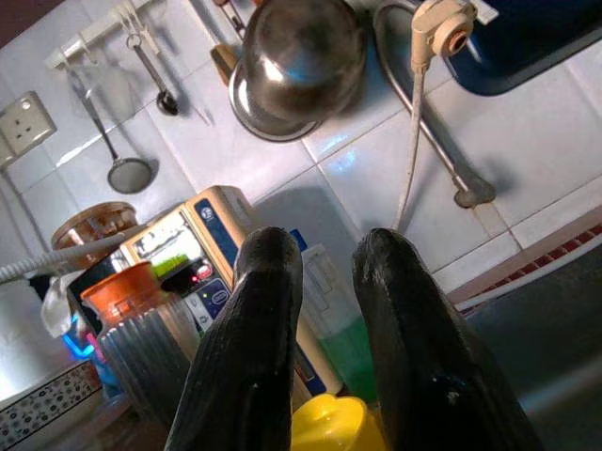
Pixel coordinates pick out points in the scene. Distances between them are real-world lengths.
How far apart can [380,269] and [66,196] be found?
27.33 inches

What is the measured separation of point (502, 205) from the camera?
55.1 cm

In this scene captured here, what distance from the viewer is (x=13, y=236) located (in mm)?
640

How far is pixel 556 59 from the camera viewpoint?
0.535m

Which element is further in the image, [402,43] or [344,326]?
[402,43]

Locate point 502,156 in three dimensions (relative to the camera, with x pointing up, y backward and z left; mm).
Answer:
(100, -552, -291)

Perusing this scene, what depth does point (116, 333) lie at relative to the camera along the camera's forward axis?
1.166ft

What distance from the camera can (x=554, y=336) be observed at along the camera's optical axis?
45.7 cm

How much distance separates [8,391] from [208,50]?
0.541 m

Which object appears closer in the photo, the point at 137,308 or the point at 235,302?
the point at 235,302

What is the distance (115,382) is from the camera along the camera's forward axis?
368 millimetres

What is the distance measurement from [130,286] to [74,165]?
0.377m

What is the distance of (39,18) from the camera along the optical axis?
64.1 cm

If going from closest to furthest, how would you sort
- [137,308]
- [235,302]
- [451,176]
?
[235,302]
[137,308]
[451,176]

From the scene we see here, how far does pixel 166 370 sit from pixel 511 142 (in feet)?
1.778

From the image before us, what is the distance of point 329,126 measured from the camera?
584mm

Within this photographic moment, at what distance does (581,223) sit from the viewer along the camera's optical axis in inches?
20.21

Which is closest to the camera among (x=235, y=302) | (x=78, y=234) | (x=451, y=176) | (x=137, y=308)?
(x=235, y=302)

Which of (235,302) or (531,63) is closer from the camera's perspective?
(235,302)

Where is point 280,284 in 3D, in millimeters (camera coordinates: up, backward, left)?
(-12, -74, 4)

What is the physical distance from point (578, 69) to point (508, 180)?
190mm

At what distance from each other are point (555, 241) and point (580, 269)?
6.5 cm

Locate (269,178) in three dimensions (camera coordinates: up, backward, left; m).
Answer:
(0.073, -0.595, 0.054)
